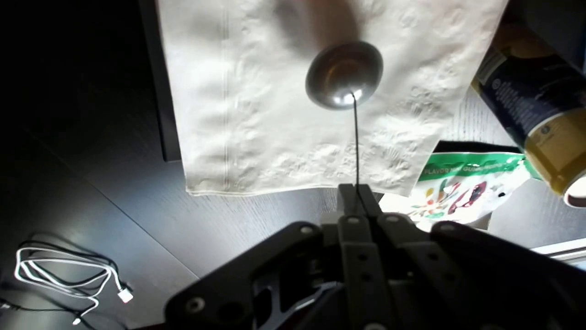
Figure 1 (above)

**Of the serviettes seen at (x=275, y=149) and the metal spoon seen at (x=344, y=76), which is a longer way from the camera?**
the serviettes

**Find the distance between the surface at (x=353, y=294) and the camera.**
about 3.3 in

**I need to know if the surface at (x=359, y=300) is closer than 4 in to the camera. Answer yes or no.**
yes

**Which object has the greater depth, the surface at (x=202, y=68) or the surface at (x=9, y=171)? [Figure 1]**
the surface at (x=9, y=171)

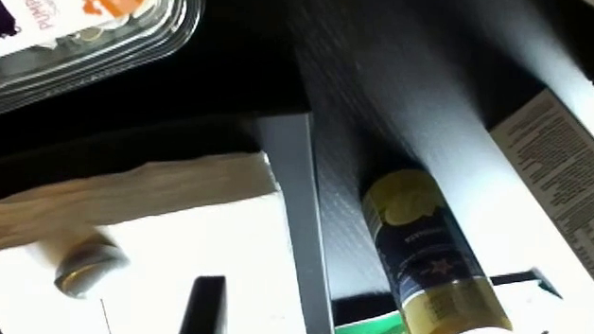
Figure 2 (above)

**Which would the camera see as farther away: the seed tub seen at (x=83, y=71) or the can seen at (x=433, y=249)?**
the can

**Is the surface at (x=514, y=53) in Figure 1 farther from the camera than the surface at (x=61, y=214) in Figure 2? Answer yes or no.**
no

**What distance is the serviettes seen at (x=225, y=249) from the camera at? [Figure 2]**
about 14.5 in

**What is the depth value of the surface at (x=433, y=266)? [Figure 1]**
about 3.7 in

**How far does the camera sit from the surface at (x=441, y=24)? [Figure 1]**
about 6.6 in

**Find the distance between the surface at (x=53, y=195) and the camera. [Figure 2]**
about 15.1 in

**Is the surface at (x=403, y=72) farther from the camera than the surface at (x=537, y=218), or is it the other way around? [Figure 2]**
the surface at (x=537, y=218)

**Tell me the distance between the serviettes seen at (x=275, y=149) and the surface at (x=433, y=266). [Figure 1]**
about 5.4 in

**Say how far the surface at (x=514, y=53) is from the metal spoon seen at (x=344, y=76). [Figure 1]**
about 6.4 in

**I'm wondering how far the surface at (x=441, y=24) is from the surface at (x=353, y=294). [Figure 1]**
about 5.7 in

